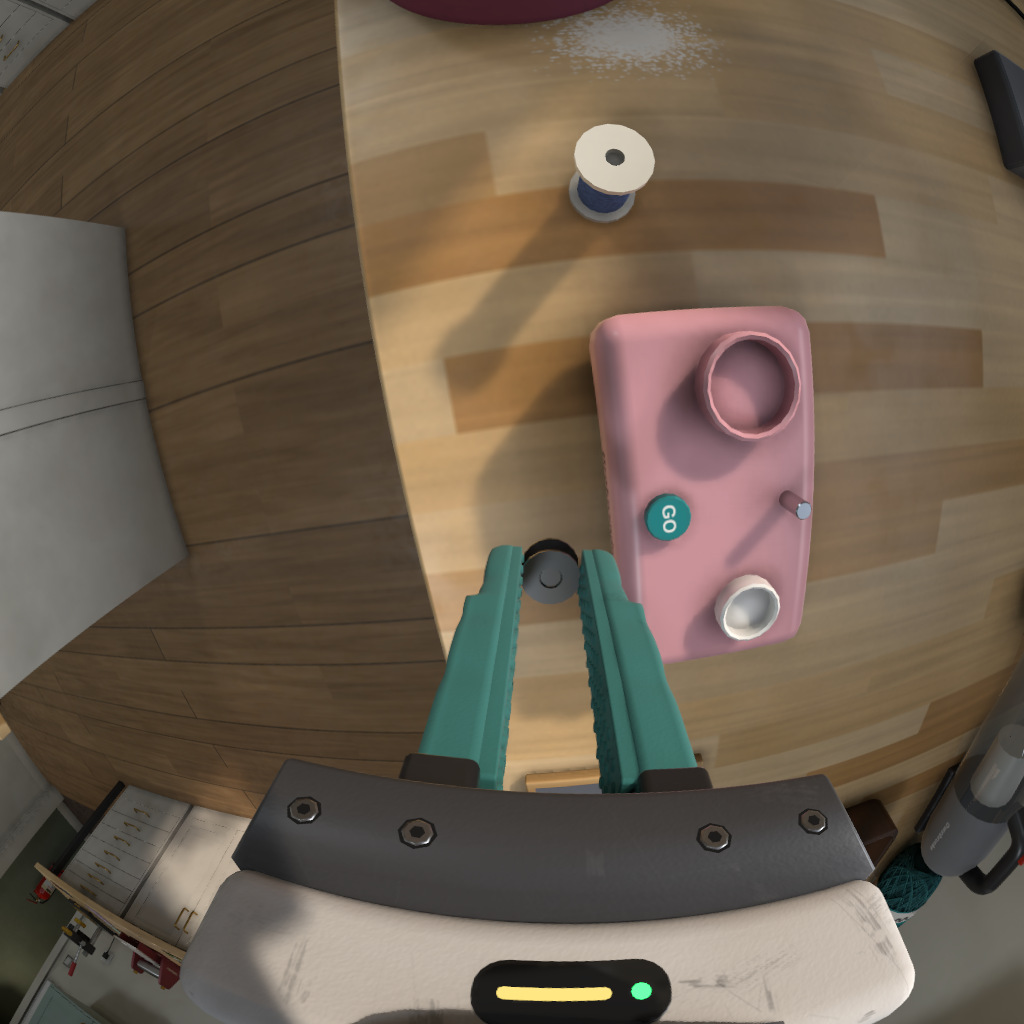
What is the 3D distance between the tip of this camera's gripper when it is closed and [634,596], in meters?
0.06

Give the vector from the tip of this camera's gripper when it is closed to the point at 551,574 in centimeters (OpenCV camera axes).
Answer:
(0.0, 0.1, -0.4)

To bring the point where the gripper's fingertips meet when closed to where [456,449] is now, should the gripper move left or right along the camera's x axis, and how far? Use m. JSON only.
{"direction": "left", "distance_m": 0.042}

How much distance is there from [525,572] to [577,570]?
1.8cm

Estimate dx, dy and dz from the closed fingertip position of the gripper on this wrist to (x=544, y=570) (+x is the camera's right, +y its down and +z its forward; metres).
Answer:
(-0.003, 0.000, -0.004)

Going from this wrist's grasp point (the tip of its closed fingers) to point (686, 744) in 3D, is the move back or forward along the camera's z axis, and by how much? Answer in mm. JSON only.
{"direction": "back", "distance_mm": 91}

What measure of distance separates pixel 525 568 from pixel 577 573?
0.70 inches

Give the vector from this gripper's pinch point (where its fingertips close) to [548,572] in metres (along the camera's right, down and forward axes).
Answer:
(-0.001, 0.001, -0.004)

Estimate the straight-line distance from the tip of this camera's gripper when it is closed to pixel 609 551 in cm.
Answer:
9.4

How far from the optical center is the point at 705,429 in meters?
0.18

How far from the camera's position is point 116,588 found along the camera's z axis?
97.1 centimetres

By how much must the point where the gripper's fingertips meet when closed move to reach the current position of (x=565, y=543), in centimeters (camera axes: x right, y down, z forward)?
(0.5, -0.9, 0.3)

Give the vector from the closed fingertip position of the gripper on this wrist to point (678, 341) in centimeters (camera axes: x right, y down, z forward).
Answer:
(5.2, -8.7, 0.6)

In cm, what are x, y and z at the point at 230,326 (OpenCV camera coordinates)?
(-75.6, -49.8, 106.1)

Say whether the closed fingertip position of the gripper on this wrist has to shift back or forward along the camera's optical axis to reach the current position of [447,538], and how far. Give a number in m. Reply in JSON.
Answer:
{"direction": "forward", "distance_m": 0.089}

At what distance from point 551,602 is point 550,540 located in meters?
0.02

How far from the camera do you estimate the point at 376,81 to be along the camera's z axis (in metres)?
0.17

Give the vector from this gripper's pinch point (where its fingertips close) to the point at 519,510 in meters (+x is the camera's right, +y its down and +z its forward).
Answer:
(-0.010, -0.021, 0.081)

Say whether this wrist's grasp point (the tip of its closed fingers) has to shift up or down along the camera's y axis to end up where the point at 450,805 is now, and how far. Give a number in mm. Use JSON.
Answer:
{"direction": "down", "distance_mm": 17}

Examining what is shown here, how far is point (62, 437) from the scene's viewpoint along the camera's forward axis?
81.8 cm
